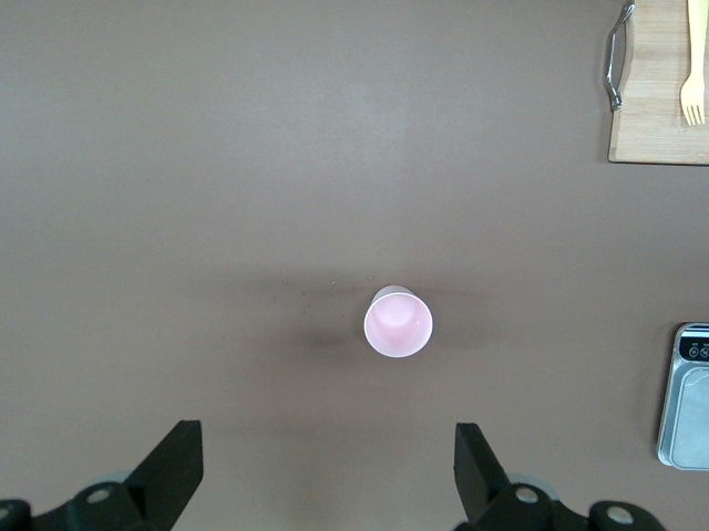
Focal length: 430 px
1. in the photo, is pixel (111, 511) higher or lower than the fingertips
lower
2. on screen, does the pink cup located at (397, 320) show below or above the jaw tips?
above
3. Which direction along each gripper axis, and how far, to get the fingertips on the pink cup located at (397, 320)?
61 millimetres right / 38 millimetres down / 396 millimetres forward
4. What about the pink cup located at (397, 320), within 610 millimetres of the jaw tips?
yes
